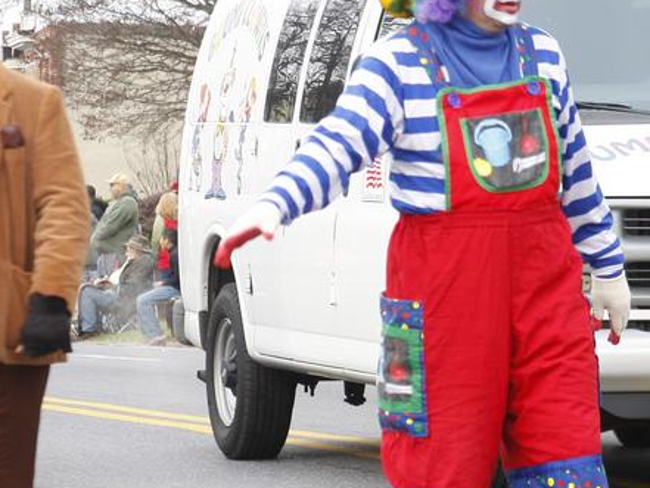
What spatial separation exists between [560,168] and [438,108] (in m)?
0.41

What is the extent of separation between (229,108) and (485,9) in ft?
19.2

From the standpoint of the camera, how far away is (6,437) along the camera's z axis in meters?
5.73

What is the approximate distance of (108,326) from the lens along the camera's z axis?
80.7 ft

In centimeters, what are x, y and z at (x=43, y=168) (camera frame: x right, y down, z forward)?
(-71, -19, 574)

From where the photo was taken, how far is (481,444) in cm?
514

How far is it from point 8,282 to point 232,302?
5.20m

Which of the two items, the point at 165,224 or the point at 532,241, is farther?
the point at 165,224

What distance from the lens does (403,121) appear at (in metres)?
5.19

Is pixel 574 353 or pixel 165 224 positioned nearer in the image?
pixel 574 353

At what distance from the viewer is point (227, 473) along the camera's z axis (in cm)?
1025

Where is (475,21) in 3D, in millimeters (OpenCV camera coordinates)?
(348, -516, 5247)

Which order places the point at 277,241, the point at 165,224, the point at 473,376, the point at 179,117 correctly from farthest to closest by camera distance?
the point at 179,117 > the point at 165,224 > the point at 277,241 > the point at 473,376

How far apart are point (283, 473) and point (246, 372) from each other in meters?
0.63

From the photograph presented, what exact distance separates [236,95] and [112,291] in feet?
44.7

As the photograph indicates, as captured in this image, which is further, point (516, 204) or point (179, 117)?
point (179, 117)

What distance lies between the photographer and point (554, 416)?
5160 mm

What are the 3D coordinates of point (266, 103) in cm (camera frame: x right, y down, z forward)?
(-27, -65, 1049)

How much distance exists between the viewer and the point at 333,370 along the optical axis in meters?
9.51

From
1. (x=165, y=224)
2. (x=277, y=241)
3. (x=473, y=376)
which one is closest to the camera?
(x=473, y=376)

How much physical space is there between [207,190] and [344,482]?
204 centimetres

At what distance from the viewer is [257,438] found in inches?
419

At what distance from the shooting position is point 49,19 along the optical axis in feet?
132
